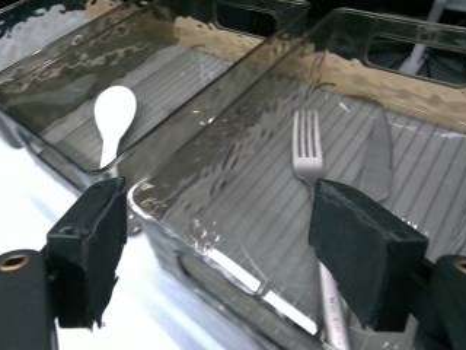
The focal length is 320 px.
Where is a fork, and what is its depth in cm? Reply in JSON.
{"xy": [309, 171], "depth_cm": 25.5}
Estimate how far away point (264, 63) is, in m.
0.26
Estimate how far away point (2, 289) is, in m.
0.06
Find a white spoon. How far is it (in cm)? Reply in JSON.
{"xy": [115, 102], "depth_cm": 32.3}
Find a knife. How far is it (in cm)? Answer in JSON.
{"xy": [377, 174], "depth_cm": 24.7}
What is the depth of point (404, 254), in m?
0.07
